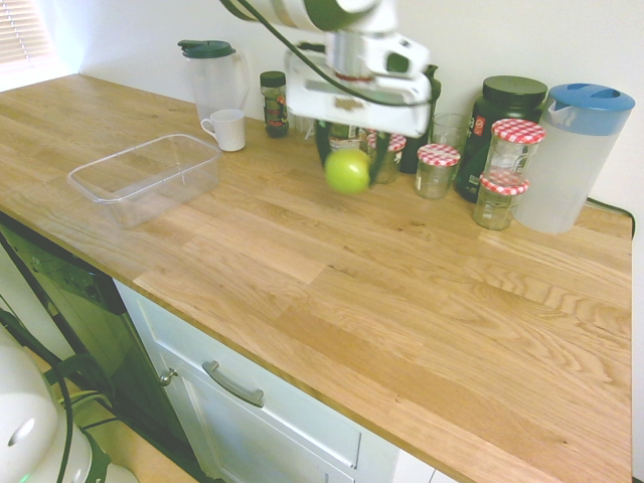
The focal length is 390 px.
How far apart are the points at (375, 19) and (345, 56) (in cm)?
5.2
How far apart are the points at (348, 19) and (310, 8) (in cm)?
4.4
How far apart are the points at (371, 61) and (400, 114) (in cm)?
7.9
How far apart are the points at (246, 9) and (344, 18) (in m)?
0.123
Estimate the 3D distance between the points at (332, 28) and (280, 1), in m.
0.058
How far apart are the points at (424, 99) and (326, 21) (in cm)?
17.2
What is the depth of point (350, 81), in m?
0.510
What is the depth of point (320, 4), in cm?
37.8
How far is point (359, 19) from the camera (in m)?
0.420
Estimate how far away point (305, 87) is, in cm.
55.6
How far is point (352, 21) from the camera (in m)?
0.412
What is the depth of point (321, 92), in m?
0.548
